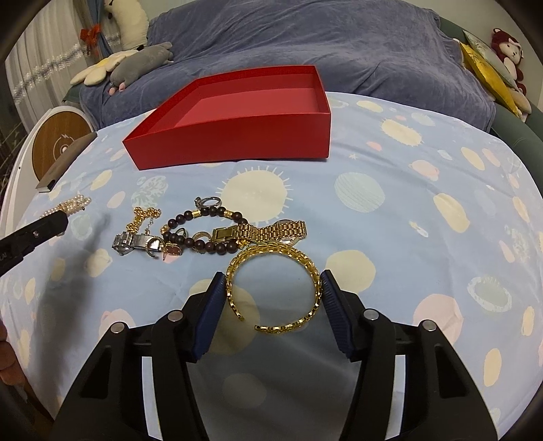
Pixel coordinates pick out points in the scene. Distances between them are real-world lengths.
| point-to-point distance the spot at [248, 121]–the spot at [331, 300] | 0.159 meters |
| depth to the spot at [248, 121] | 0.174 meters |
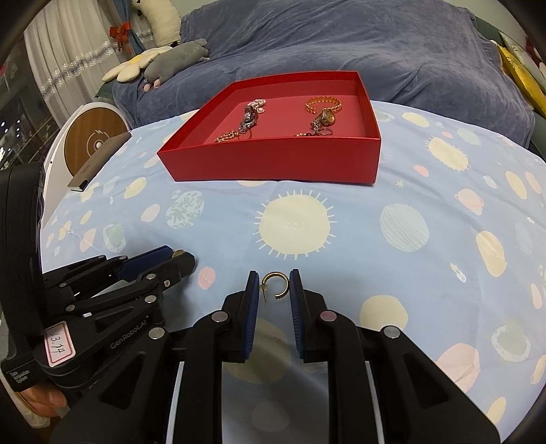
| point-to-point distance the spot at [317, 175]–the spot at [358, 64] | 0.659 meters |
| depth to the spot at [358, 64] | 0.531 meters |
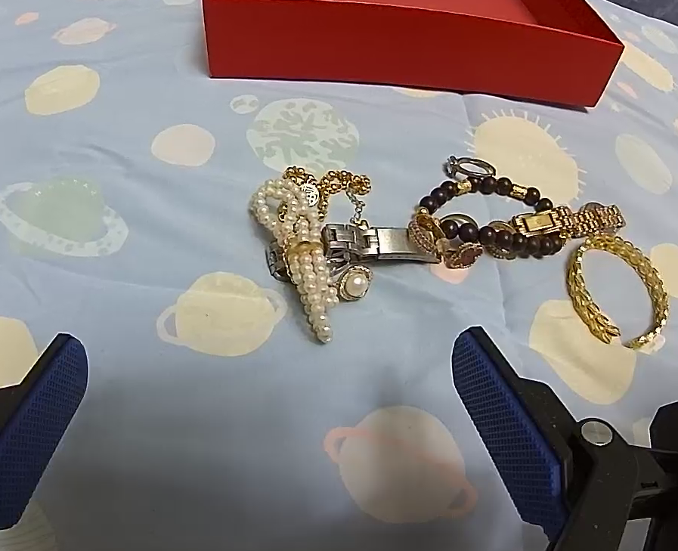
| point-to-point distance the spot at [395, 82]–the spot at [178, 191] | 0.132 meters |
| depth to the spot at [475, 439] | 0.151 meters |
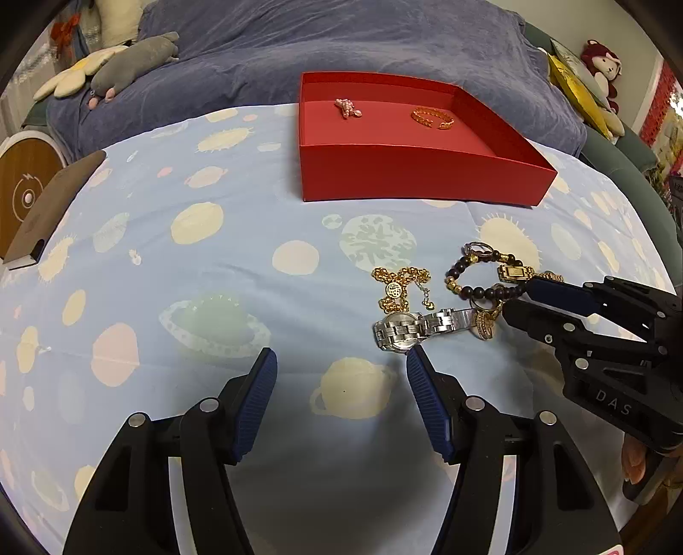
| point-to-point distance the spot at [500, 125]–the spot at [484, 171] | 0.143 meters |
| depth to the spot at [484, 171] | 0.178 meters |
